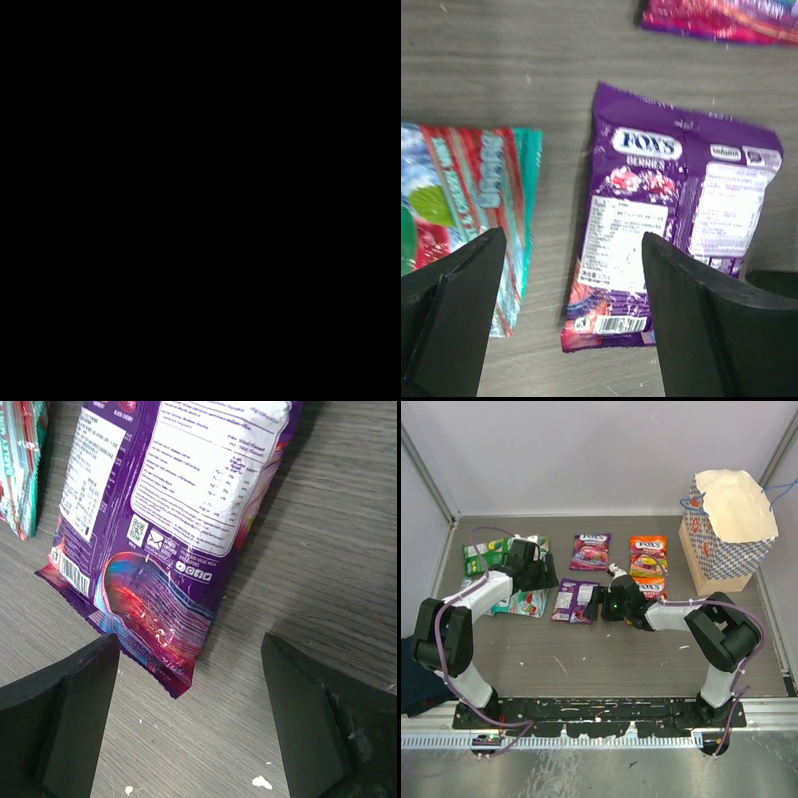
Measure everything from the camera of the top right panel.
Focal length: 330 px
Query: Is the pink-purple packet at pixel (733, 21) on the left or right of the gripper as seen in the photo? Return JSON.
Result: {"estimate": "right"}
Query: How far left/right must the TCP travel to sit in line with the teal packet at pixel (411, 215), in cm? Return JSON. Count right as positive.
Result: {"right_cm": -8.3}
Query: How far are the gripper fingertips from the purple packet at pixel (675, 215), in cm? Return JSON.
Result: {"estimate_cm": 8.9}
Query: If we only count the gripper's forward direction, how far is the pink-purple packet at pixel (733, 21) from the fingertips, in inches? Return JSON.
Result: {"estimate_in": 5.0}
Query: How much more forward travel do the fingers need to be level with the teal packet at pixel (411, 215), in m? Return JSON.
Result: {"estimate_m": 0.017}
